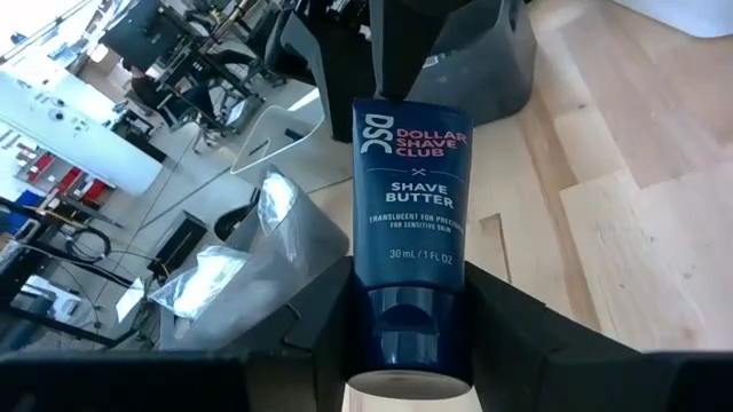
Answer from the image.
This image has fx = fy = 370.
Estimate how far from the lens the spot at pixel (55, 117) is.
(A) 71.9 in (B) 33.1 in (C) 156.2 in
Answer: (C) 156.2 in
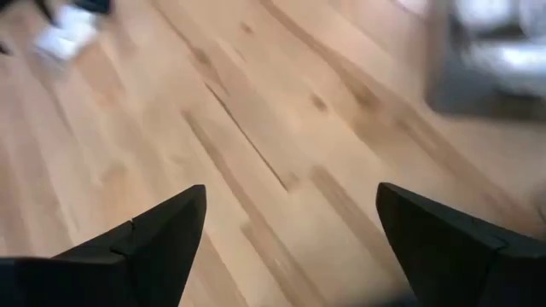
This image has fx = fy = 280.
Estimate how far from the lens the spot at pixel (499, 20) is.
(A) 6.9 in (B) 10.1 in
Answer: (B) 10.1 in
